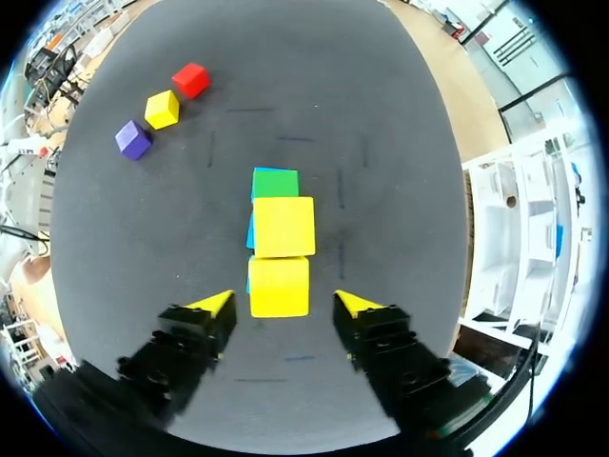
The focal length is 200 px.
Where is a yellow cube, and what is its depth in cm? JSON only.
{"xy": [284, 219], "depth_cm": 9.9}
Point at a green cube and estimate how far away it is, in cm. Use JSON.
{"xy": [271, 183], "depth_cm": 13.0}
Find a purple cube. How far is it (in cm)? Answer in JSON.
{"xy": [134, 142], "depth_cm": 15.1}
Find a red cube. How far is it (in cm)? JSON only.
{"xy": [191, 80], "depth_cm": 15.9}
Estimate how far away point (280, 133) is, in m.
0.192
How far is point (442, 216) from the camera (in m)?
0.207
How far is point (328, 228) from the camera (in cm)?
19.1
